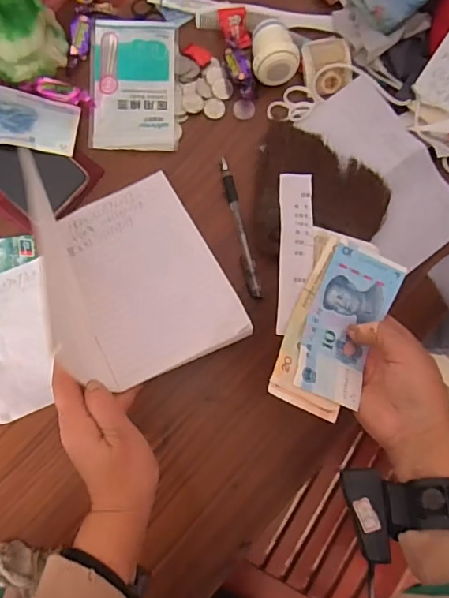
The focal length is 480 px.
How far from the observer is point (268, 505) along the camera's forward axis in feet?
1.583

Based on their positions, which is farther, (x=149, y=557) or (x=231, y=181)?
(x=231, y=181)

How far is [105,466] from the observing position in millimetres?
356

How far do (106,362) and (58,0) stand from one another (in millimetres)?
413

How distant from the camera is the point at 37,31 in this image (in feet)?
1.660

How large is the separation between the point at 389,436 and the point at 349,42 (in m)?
0.430

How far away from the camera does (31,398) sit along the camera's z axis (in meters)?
0.469

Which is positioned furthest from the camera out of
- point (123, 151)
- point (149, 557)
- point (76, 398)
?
point (123, 151)

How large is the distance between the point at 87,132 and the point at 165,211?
0.132 meters

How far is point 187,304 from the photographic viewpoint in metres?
0.469

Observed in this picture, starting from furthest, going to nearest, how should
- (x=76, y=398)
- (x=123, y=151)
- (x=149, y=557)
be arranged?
1. (x=123, y=151)
2. (x=149, y=557)
3. (x=76, y=398)

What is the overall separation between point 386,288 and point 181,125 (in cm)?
28.3

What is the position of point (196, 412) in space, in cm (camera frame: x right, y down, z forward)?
(-2.9, 11.8, 49.5)

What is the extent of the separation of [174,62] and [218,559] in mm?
528

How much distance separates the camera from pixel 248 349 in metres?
0.507

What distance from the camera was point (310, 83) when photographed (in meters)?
0.564

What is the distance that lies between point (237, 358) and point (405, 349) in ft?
0.555

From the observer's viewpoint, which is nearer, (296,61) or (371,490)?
(371,490)

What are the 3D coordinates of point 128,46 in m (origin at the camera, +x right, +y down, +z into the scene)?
(-0.107, -0.277, 0.544)

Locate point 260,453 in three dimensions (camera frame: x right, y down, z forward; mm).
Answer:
(36, 157, 488)

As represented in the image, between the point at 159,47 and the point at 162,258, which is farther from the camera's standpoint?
the point at 159,47

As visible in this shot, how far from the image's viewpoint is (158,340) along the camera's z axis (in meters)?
0.457

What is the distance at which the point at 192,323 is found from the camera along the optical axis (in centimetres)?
46.3
